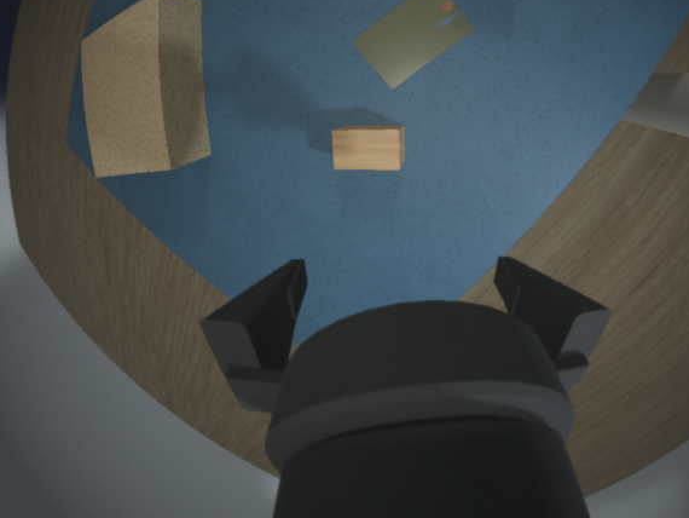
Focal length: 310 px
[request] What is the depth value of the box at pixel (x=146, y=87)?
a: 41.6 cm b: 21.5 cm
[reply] b
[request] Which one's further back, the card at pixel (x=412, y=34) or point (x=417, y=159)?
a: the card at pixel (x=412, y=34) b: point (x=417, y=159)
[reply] b
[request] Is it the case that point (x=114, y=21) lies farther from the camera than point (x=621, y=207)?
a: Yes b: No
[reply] b
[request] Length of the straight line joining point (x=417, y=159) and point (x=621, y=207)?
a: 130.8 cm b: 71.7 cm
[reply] a
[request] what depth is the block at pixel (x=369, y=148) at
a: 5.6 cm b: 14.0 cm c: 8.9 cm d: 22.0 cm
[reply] d
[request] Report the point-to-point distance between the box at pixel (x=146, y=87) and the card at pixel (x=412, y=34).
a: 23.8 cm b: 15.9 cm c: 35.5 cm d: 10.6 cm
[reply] a
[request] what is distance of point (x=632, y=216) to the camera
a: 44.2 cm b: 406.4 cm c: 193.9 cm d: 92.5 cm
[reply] d
